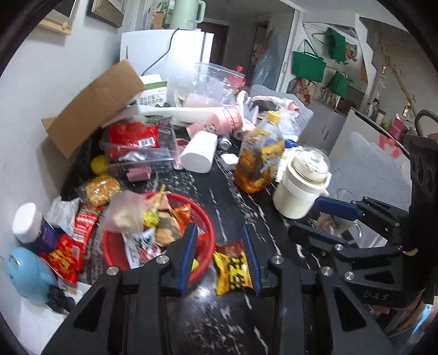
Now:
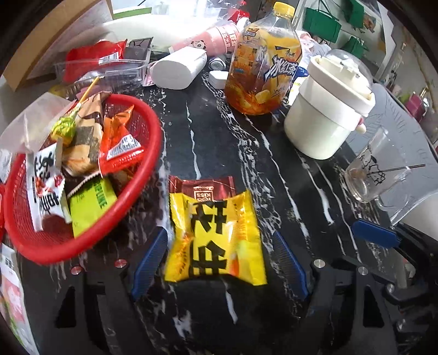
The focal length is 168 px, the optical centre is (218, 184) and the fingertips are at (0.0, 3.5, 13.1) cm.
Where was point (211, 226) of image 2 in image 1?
[237, 267]
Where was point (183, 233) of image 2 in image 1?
[223, 271]
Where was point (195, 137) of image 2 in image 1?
[220, 214]
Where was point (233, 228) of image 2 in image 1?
[247, 265]
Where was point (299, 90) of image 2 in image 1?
[281, 178]
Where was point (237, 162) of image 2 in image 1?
[245, 228]
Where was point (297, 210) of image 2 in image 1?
[280, 253]
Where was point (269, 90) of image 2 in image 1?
[263, 178]
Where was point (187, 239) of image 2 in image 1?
[225, 274]
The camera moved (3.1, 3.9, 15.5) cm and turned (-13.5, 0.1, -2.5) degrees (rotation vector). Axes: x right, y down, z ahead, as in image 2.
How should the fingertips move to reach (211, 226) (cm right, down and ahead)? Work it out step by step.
Match in image 1: (237, 267)
Lens distortion: too large to triangulate
Depth by eye ≈ 11.6 cm
Right of the camera = (x - centre x) × depth / focal length = (211 - 218) × 11.6 / 168 = -0.5 cm
Down from the camera = (y - centre y) × depth / focal length = (226 - 184) × 11.6 / 168 = 2.9 cm
Offset = (right, down, depth) - fingertips = (-0.5, 2.9, 11.6) - (0.0, 3.5, 13.1) = (-0.5, -0.6, -1.5) cm
Between the fingers? yes
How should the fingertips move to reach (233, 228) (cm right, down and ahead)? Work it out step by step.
Match in image 1: (247, 265)
Lens distortion: small
Corrected for the turn = (247, 265) rotated by (13.5, -0.1, 2.5) degrees = (242, 221)
Parallax in x = 242 - 233 = 9 px, too small to triangulate
Depth by eye ≈ 11.8 cm
Right of the camera = (x - centre x) × depth / focal length = (233 - 218) × 11.8 / 168 = 1.1 cm
Down from the camera = (y - centre y) × depth / focal length = (228 - 184) × 11.8 / 168 = 3.1 cm
Offset = (right, down, depth) - fingertips = (1.1, 3.1, 11.8) - (0.0, 3.5, 13.1) = (1.1, -0.4, -1.3) cm
Between the fingers? yes
